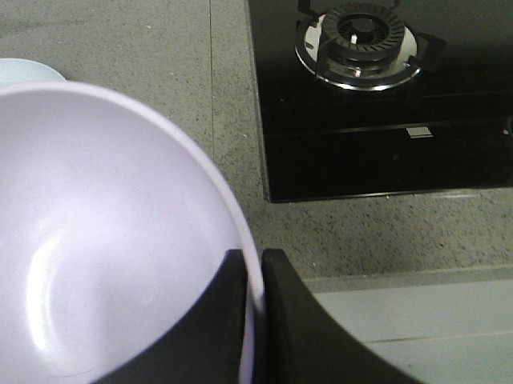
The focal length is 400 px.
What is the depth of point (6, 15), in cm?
62.3
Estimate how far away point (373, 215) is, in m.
0.405
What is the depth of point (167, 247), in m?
0.150
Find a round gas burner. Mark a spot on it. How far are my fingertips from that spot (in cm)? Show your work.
Where the fingertips would meet: at (257, 278), depth ≈ 12.0 cm
Round gas burner: at (358, 47), depth ≈ 50.6 cm
Forward = object depth - fingertip depth = 50.6 - 12.0 = 38.6 cm
Right of the fingertips ≈ 12.9 cm
Down from the fingertips ≈ -19.8 cm
Straight-line distance = √(forward² + right² + down²) = √(38.6² + 12.9² + (-19.8)²) = 45.3 cm
